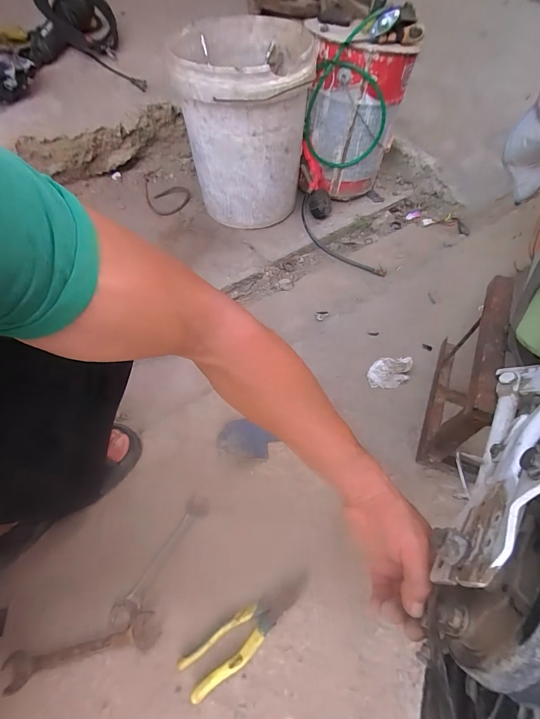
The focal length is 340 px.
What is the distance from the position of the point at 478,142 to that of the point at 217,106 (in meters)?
0.84

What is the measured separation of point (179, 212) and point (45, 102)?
1.402 feet

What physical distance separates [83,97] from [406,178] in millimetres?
999

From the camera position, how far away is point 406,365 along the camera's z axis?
0.69 metres

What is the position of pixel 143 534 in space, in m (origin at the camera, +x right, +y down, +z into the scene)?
(-0.199, 0.276, 0.531)

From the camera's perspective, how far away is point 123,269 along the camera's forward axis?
0.25m

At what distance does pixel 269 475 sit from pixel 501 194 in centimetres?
113.7

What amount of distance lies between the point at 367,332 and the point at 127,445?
0.54 metres

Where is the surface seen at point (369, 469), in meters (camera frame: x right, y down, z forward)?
(0.101, 0.112, 0.345)

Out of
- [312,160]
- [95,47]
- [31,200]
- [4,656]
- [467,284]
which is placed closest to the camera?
[31,200]

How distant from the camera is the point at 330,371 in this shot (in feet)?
2.33

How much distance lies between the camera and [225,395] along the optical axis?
1.136ft

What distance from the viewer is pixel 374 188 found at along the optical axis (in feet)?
3.57

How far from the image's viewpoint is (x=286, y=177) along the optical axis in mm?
854

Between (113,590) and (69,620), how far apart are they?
0.06 meters

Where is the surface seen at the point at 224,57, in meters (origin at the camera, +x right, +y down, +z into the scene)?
(-0.126, -0.838, 0.937)

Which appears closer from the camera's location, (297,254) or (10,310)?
(10,310)

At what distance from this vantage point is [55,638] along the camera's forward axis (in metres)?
0.46

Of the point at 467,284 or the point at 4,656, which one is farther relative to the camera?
the point at 467,284

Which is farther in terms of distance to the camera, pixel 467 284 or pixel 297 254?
pixel 297 254

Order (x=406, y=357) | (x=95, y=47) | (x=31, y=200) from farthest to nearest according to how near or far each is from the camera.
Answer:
(x=95, y=47), (x=406, y=357), (x=31, y=200)

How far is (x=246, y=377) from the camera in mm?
317

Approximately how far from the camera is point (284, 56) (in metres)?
0.83
